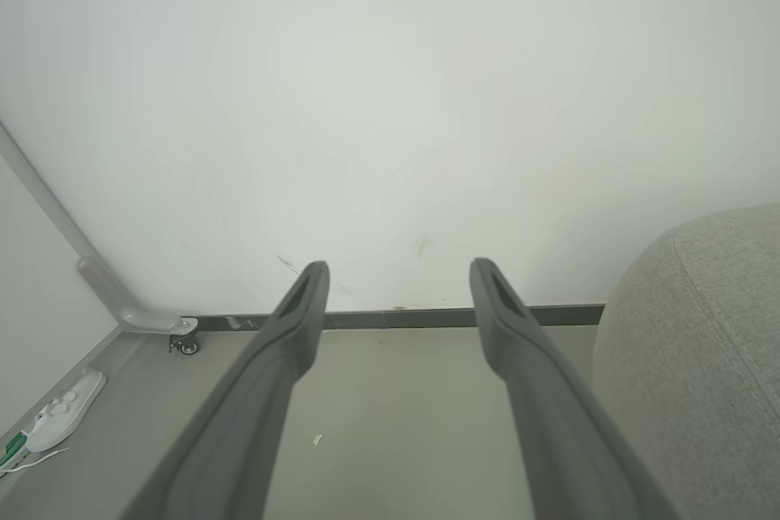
Left or right: which direction should I push the white shoe to close its gap with the photo's centre line?

right

On which side should I place a label so it sits over the white shoe, left or right?

left

